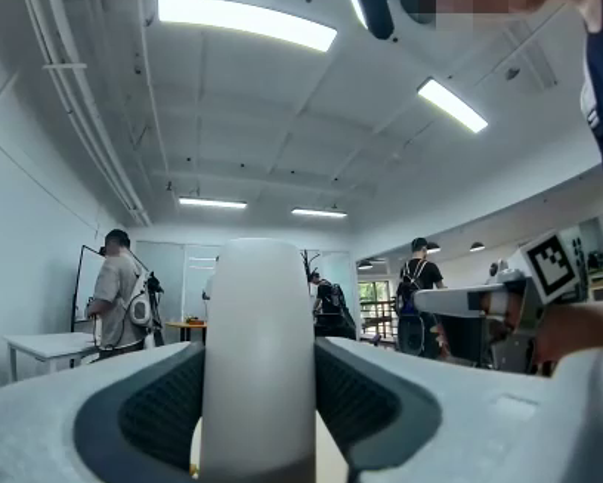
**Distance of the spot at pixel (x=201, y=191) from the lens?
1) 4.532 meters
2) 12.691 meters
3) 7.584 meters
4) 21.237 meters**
1

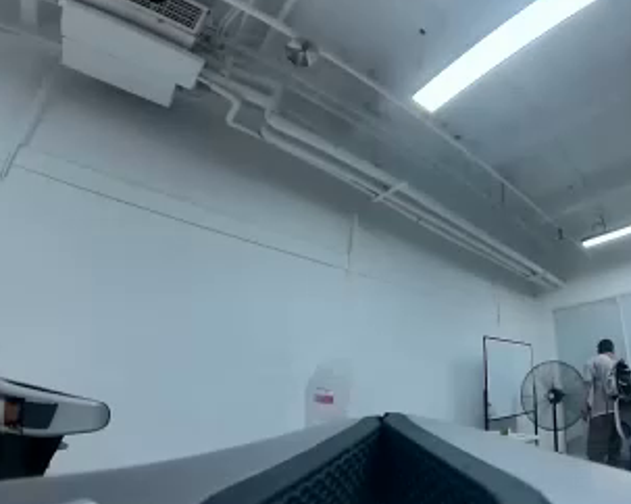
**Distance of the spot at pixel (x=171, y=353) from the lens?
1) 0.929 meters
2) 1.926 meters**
2

